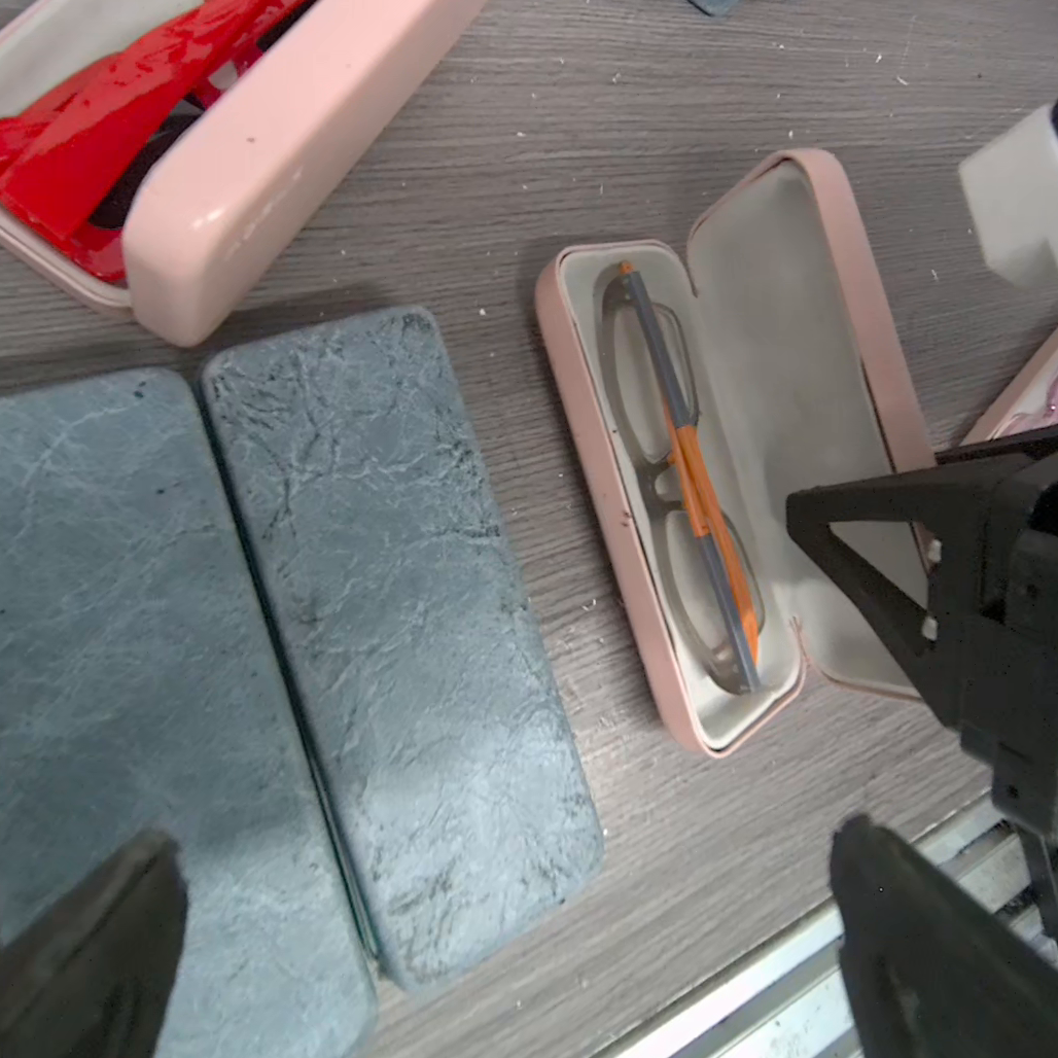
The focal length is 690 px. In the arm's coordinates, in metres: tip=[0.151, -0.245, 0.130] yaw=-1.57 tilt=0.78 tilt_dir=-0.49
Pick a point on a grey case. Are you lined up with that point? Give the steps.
Grey case: pixel (450, 768)
Spot straight below the gripper: (356, 771)
Offset right in the image ≈ 0.024 m
Offset up in the image ≈ -0.001 m
Image right, in the arm's axes = (cos(yaw), sin(yaw)) = (cos(-1.57), sin(-1.57)) = (0.001, -1.000)
Image up, in the arm's axes = (-sin(yaw), cos(yaw)) = (1.000, 0.001)
Move = offset right × image right + offset up × image up = 0.024 × (0.001, -1.000) + (-0.001) × (1.000, 0.001) = (-0.001, -0.024) m
Goal = tip + move = (0.151, -0.245) + (-0.001, -0.024) = (0.150, -0.269) m
Distance to move = √((-0.001)² + (-0.024)²) = 0.024 m
Lined up (within 0.02 m)? 0.024 ≥ 0.02, so no
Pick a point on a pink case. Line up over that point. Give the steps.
Pink case: pixel (772, 295)
Spot straight below the gripper: (356, 771)
Offset right in the image ≈ 0.121 m
Offset up in the image ≈ 0.129 m
Image right, in the arm's axes = (cos(yaw), sin(yaw)) = (cos(-1.57), sin(-1.57)) = (0.001, -1.000)
Image up, in the arm's axes = (-sin(yaw), cos(yaw)) = (1.000, 0.001)
Move = offset right × image right + offset up × image up = 0.121 × (0.001, -1.000) + 0.129 × (1.000, 0.001) = (0.129, -0.121) m
Goal = tip + move = (0.151, -0.245) + (0.129, -0.121) = (0.280, -0.366) m
Distance to move = √(0.129² + (-0.121)²) = 0.177 m
Already lined up (within 0.02 m)? 0.177 ≥ 0.02, so no
